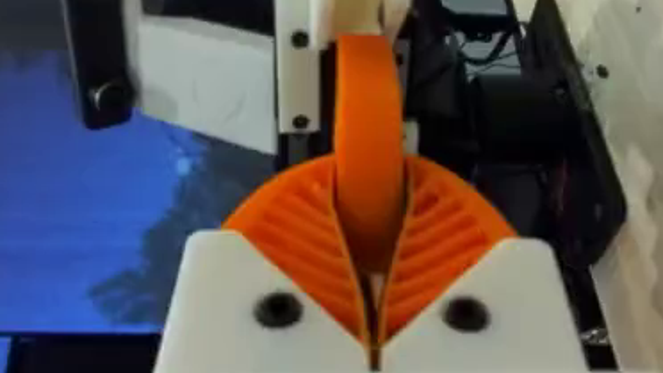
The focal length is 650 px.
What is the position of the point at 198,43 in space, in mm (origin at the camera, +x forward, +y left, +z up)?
(325, 67, 72)

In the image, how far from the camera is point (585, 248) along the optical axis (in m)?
0.415

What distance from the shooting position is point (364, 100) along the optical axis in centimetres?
17.8

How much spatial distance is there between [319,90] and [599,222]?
0.681ft

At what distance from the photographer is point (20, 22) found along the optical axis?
303.8 cm

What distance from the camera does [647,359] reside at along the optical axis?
357 millimetres

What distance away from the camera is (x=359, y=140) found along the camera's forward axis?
17.4 cm

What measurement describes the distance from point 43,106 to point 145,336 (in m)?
1.591

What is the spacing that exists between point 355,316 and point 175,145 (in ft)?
8.843

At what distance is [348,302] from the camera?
5.93 inches

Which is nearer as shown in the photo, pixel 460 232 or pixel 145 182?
pixel 460 232

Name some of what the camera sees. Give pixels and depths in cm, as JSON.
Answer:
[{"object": "wedge", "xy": [368, 127], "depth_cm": 17.5}]

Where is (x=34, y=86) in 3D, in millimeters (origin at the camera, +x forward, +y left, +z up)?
(2848, 1284, 436)

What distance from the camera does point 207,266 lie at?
0.501 ft

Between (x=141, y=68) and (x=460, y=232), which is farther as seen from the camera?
(x=141, y=68)

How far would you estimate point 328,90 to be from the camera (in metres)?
0.289

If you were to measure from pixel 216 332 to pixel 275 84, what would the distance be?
0.592 ft

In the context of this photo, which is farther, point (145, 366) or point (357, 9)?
point (145, 366)
